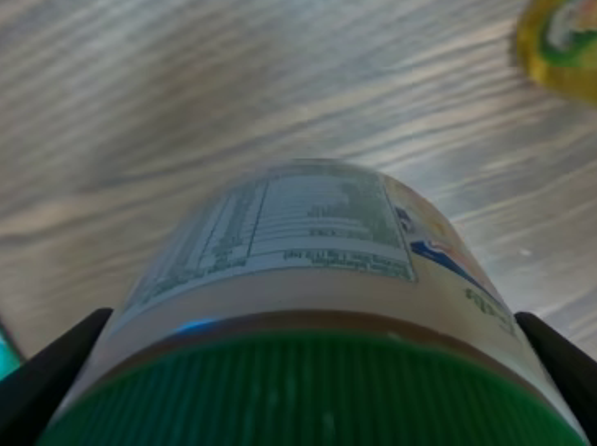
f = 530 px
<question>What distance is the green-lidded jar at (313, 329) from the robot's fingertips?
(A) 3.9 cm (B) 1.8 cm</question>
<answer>(A)</answer>
